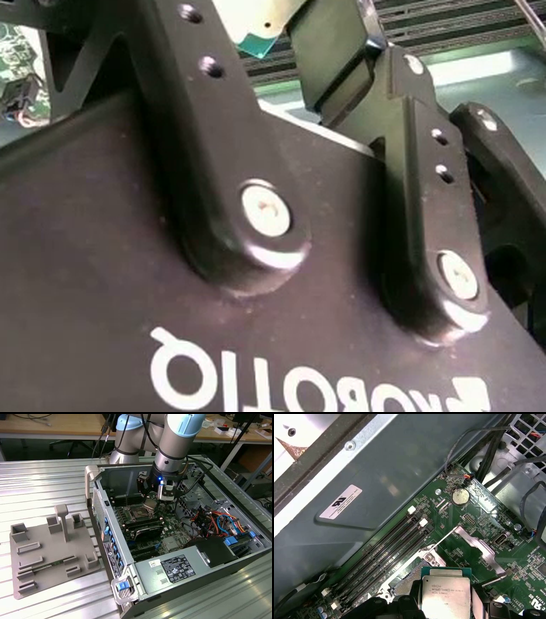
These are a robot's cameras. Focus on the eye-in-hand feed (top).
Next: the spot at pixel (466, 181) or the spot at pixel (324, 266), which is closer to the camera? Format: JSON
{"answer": "spot at pixel (324, 266)"}

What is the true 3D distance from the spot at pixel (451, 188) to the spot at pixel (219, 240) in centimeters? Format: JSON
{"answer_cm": 5.3}

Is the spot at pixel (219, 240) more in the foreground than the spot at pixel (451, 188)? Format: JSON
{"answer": true}

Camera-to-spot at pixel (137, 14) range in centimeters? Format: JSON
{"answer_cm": 9.0}

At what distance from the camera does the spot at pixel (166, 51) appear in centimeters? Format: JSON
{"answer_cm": 8.4}

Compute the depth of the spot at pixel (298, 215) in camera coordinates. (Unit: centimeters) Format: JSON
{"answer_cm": 7.6}

